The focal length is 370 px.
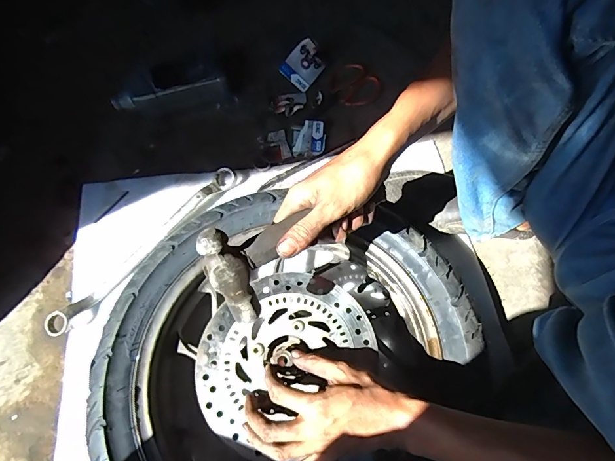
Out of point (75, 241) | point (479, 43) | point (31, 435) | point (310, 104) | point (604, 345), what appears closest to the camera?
point (604, 345)

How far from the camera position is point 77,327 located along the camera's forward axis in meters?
0.59

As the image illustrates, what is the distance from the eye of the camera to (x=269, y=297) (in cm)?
48.0

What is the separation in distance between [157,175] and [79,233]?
15.4cm

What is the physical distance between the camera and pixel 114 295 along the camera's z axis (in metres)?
0.61

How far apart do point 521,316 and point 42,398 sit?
0.71m

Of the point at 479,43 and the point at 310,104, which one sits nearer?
the point at 479,43

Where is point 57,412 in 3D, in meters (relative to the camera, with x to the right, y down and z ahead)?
(-0.344, 0.253, 0.550)

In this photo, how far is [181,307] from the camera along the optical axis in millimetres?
527

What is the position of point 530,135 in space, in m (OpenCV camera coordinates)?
(0.188, -0.080, 0.296)

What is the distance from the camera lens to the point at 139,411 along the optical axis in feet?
1.52

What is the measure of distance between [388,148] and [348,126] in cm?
37.2

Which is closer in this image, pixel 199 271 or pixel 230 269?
pixel 230 269

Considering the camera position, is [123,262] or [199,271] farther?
[123,262]

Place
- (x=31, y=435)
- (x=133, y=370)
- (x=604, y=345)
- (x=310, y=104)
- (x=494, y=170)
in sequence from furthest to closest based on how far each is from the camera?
(x=310, y=104)
(x=31, y=435)
(x=133, y=370)
(x=494, y=170)
(x=604, y=345)

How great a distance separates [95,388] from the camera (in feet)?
1.53

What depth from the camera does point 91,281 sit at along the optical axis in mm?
615

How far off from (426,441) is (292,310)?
20.8 centimetres

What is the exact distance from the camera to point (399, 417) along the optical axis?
1.189ft

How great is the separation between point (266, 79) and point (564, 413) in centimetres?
72.3

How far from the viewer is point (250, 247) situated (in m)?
0.35

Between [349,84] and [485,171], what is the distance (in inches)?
17.07

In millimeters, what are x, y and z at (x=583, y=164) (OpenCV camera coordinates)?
(260, -62, 328)
